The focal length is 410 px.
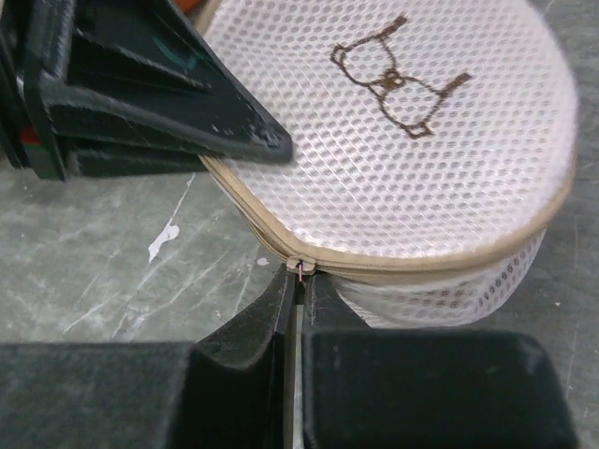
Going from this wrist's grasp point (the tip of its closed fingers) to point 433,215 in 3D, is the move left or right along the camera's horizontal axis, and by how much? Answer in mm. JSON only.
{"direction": "right", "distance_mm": 45}

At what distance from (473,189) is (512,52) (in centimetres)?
6.3

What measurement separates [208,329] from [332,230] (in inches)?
6.84

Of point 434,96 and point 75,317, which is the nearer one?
point 434,96

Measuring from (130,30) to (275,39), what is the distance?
6.1 cm

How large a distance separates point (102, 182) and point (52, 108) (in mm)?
247

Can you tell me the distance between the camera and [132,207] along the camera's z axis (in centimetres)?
33.0

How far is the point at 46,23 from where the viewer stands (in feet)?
0.385

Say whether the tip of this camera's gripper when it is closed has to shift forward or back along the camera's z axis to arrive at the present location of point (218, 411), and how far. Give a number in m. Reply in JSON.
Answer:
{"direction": "back", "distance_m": 0.106}

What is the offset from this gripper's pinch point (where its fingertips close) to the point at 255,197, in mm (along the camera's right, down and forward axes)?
(-18, -28, 2)

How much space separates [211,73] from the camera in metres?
0.154

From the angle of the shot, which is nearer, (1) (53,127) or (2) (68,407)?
(2) (68,407)

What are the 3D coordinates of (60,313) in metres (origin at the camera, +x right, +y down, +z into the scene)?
(-0.180, 0.068, 0.315)

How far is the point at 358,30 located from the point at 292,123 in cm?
5.2

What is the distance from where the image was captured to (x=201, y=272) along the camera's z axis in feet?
0.974

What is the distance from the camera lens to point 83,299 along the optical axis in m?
0.314

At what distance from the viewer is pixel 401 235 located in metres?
0.138

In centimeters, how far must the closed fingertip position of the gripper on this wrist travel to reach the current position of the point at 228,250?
15.8

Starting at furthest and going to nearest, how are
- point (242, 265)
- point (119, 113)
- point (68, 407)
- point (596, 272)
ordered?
point (242, 265)
point (596, 272)
point (119, 113)
point (68, 407)

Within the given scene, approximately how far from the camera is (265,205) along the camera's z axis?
0.149m

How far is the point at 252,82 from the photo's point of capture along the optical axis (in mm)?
173

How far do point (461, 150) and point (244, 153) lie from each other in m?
0.081

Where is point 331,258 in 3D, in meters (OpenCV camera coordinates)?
(0.011, 0.011, 0.134)

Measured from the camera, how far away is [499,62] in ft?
0.516

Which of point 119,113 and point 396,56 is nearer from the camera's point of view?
point 119,113

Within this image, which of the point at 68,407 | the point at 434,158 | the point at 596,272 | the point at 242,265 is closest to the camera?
the point at 68,407

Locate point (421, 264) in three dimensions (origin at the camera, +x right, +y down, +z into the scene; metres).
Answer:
(0.040, 0.013, 0.132)
